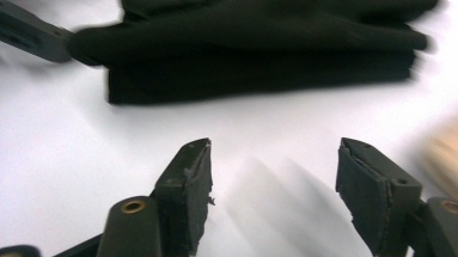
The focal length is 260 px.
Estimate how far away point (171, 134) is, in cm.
14.0
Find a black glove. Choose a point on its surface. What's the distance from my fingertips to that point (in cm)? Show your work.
Where the fingertips would meet: pixel (273, 163), depth ≈ 11.2 cm
Black glove: pixel (190, 49), depth ≈ 13.9 cm
Forward = object depth − fingertip depth = 13.9 − 11.2 = 2.7 cm
Right of the fingertips ≈ -4.2 cm
Down from the fingertips ≈ -5.9 cm
Total distance = √(forward² + right² + down²) = √(2.7² + (-4.2)² + (-5.9)²) = 7.7 cm
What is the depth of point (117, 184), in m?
0.126
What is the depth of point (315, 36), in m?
0.136
